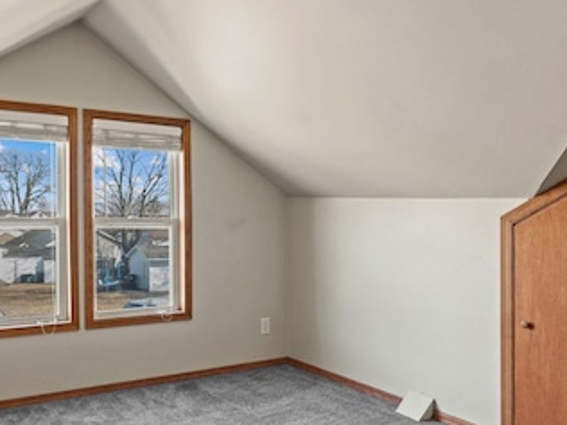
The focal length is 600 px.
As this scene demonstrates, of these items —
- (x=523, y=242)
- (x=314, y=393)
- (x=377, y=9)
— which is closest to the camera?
(x=377, y=9)

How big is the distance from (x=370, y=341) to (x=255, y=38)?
7.23 feet

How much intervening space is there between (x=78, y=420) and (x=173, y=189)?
177 centimetres

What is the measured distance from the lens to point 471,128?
288 cm

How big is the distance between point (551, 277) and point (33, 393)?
9.90 ft

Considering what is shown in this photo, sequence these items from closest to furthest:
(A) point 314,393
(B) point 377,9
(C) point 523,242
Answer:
(B) point 377,9 → (C) point 523,242 → (A) point 314,393

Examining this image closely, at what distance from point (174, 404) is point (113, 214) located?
1352 millimetres

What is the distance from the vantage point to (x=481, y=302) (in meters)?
3.49

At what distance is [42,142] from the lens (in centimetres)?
372

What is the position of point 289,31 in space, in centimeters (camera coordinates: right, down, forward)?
(2, -83, 279)

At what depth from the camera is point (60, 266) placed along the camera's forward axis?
3773mm

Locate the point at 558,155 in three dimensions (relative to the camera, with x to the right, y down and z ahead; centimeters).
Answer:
(117, -24, 281)

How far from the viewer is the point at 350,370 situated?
427cm

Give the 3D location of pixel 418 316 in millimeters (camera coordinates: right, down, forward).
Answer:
(809, 642, 3818)

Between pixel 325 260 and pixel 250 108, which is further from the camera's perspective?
pixel 325 260

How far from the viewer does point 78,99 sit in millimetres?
3788

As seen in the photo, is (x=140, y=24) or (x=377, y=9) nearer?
(x=377, y=9)

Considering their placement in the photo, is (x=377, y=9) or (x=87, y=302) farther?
(x=87, y=302)

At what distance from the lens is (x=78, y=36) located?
12.5 ft

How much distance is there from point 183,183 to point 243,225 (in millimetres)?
592

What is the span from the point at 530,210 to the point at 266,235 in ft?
6.68

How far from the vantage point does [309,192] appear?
4552 mm

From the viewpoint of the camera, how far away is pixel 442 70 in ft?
8.54
